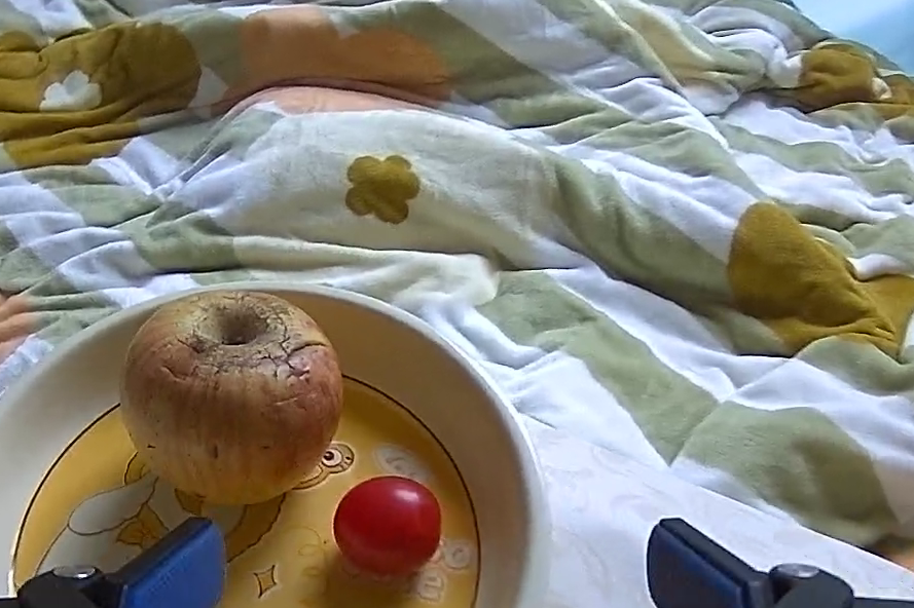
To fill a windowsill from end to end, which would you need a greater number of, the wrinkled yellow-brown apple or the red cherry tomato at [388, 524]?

The red cherry tomato

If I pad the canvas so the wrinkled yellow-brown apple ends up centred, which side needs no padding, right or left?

Right

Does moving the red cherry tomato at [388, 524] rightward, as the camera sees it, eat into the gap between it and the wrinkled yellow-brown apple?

No

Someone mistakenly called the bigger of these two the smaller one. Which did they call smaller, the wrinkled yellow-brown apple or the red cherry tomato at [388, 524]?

The wrinkled yellow-brown apple

